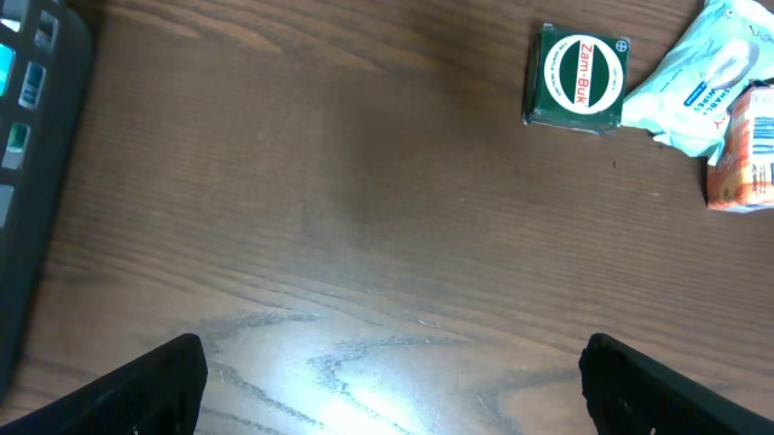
> What advance is still needed to bring the fingertips level with the green tin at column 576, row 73? A rough figure will do.
I'd say 211 millimetres.
> Give the two-axis move, ignoring depth, that centers the gripper on the teal packet at column 721, row 54. A rough figure will do.
Move the gripper 224 millimetres right and 56 millimetres up.
> The teal packet at column 721, row 54: how far in front of the fingers, along the direction the hand points? A rough figure will do.
About 216 millimetres.
> Relative to the gripper, how far over to the left or right is the green tin? A rough figure will do.
Best guess: 126 millimetres right.
